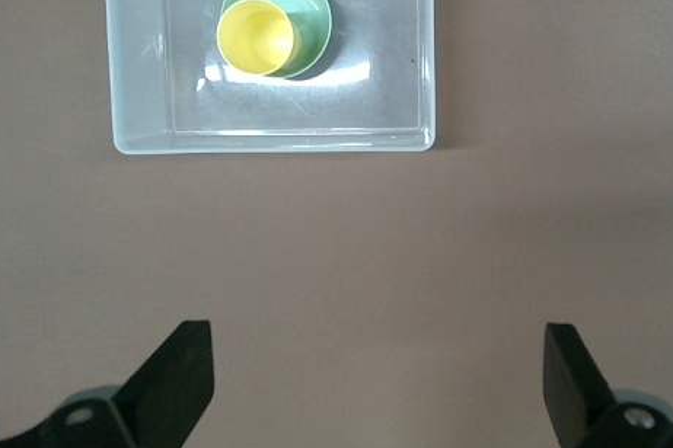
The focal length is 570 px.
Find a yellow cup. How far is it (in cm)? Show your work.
Position in the image: (258, 40)
Opposite edges: (232, 4), (280, 68)
Apparent span = √((280 - 232)² + (68 - 4)²) = 80 px
Physical span ≈ 7.8 cm
Depth = focal length · physical span / apparent span = 570 · 7.8 / 80 = 55.6 cm
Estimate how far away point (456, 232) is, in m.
0.656
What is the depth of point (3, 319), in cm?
68.1
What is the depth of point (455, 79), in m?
0.642
